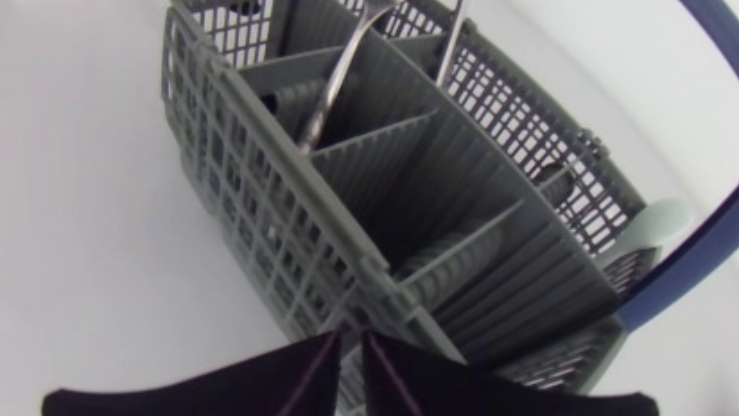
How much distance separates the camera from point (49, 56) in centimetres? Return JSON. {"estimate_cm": 25.8}
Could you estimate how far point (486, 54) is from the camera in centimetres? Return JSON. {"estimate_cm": 21.5}
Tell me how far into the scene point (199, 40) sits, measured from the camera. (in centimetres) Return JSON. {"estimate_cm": 15.0}
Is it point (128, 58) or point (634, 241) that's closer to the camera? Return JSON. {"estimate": "point (634, 241)"}
